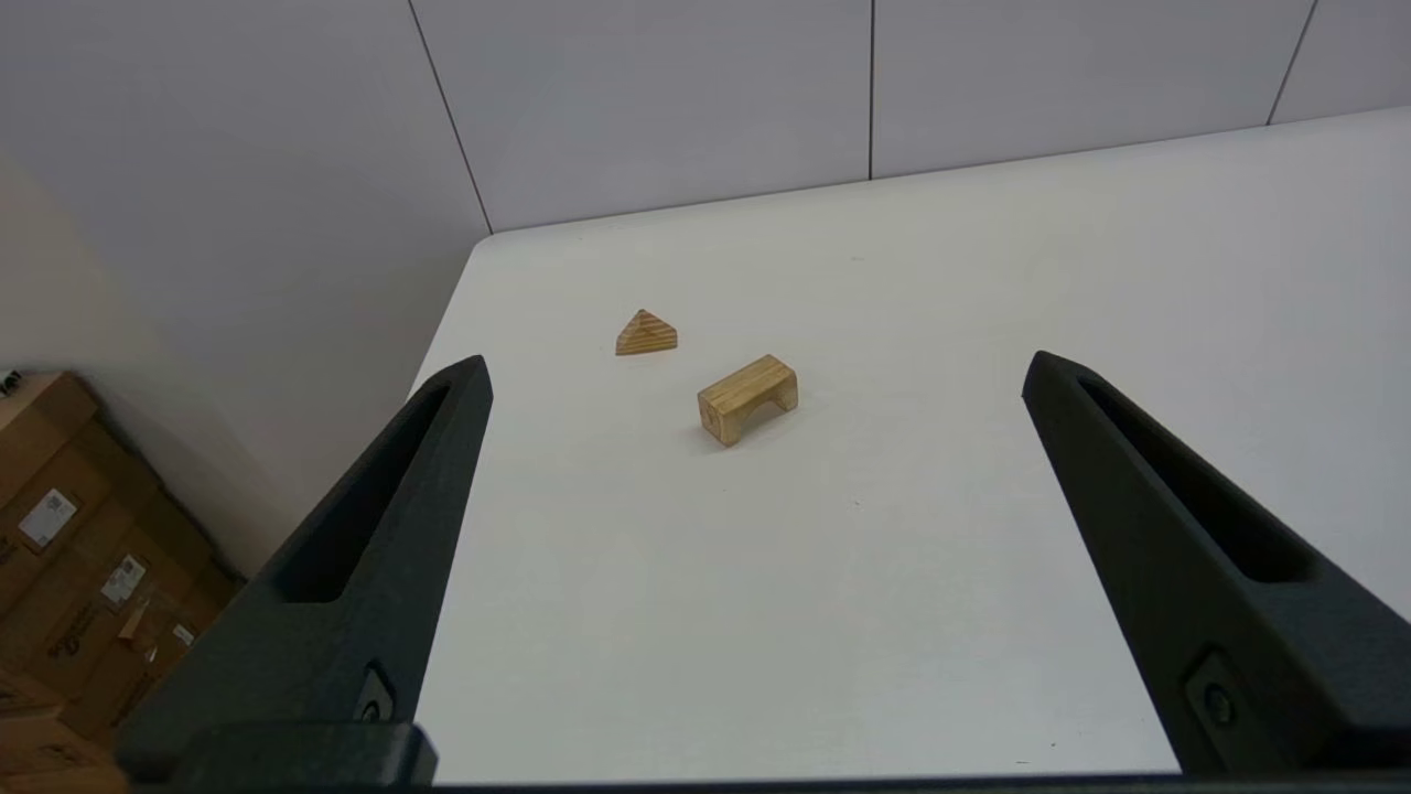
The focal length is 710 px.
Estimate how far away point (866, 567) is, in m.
0.377
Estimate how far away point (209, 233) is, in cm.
72.7
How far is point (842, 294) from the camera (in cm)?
57.3
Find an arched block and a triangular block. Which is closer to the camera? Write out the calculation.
Arched block: at (746, 398), depth ≈ 44.8 cm
Triangular block: at (645, 332), depth ≈ 54.7 cm
Comparison: 44.8 < 54.7
Closer to the camera: arched block
